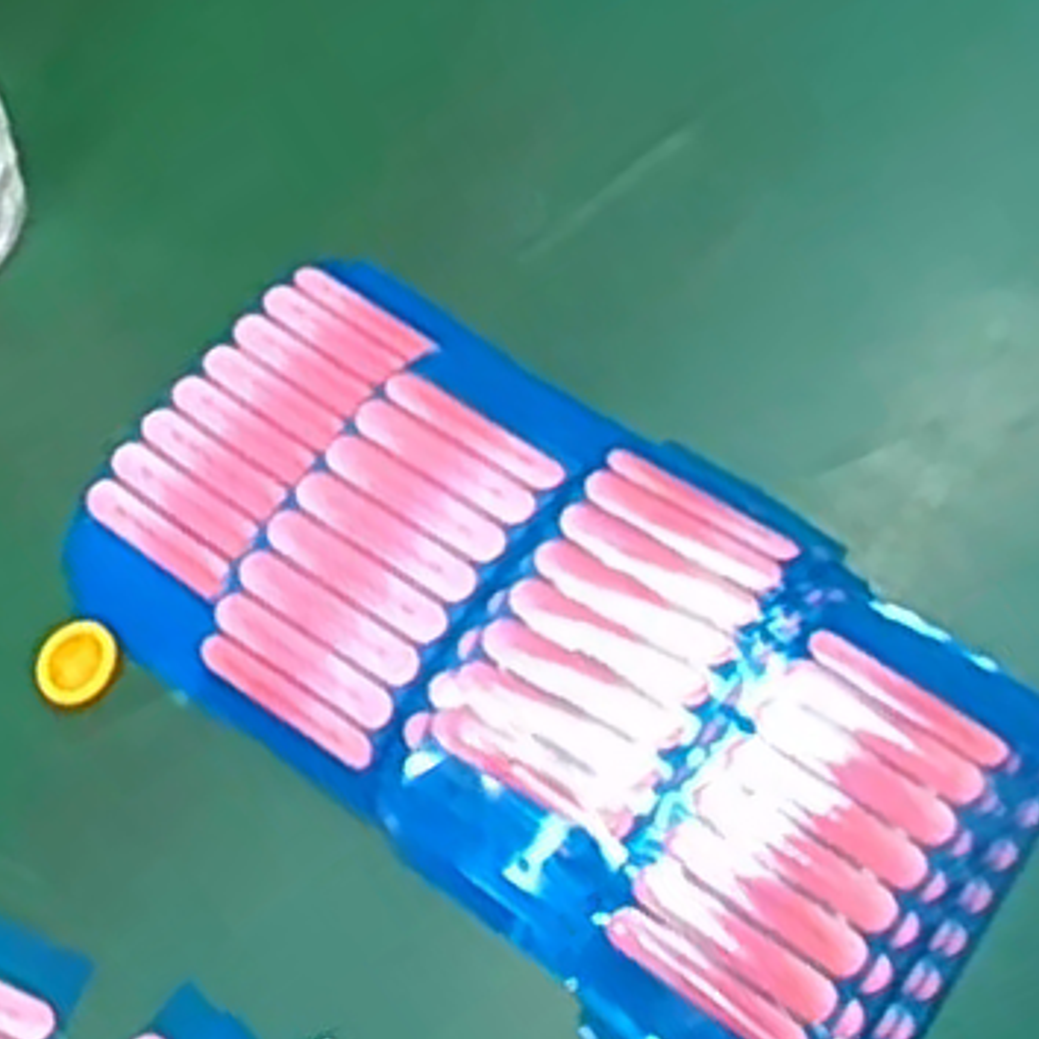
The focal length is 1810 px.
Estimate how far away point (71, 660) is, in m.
0.458
